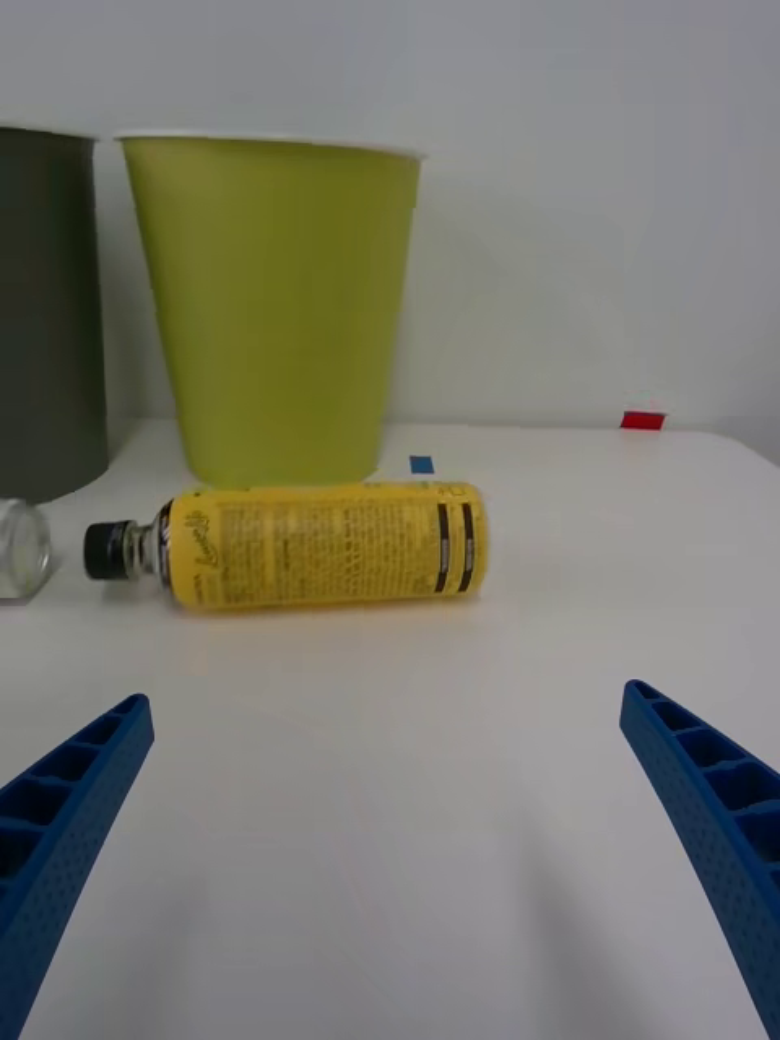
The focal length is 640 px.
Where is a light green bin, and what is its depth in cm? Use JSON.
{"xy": [273, 306], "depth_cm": 39.5}
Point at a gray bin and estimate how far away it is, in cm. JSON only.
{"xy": [47, 309], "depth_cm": 39.0}
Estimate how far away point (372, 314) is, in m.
0.43
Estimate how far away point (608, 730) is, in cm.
28.2
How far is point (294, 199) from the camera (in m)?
0.36
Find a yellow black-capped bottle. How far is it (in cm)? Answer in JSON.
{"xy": [309, 546], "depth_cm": 31.6}
